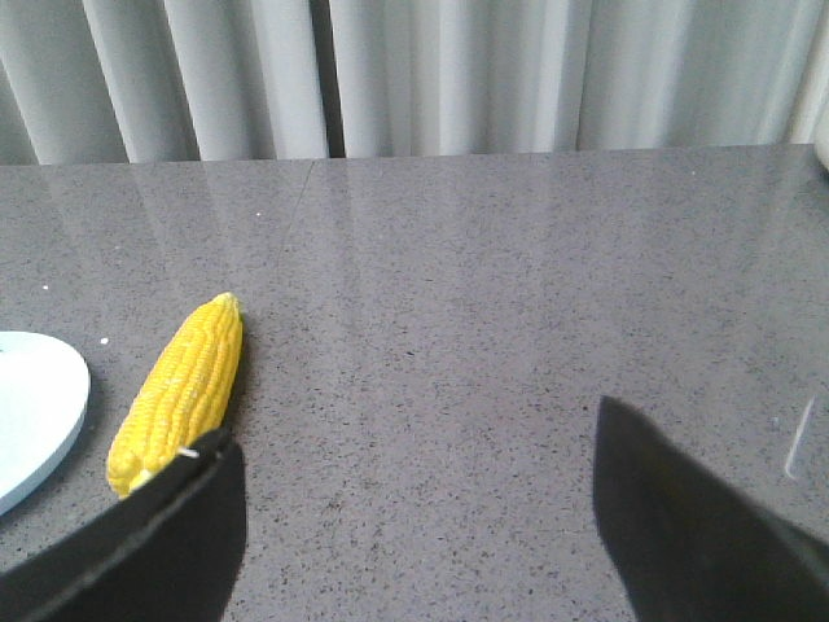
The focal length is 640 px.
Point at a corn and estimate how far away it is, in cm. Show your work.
Position in the image: (179, 404)
Edge pixels: (148, 378), (220, 422)
Size in pixels = √((220 − 148)² + (422 − 378)²) = 84 px
Physical size ≈ 4.9 cm
Distance = focal length × physical size / size in pixels = 640 × 4.9 / 84 = 37.3 cm
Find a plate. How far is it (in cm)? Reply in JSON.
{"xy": [44, 375], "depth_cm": 44.3}
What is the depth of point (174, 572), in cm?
8.6
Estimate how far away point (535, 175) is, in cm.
69.5
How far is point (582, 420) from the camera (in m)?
0.400
